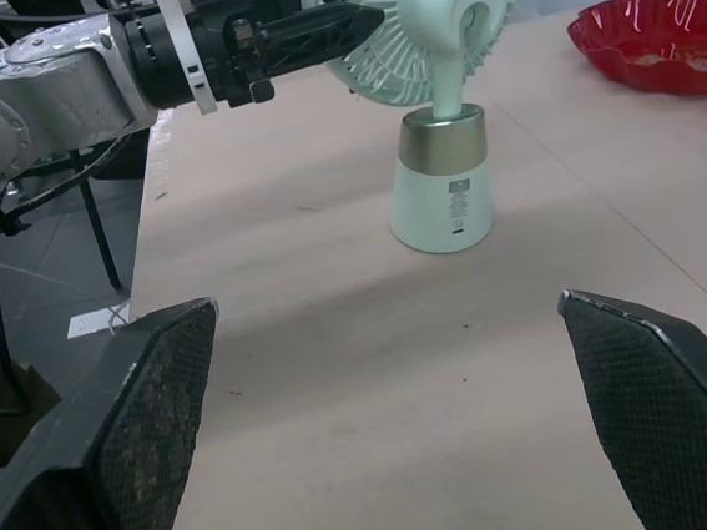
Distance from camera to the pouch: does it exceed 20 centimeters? Not visible.
Locate the fan and estimate the distance from the camera (centimetres). column 443, row 175, 33 centimeters
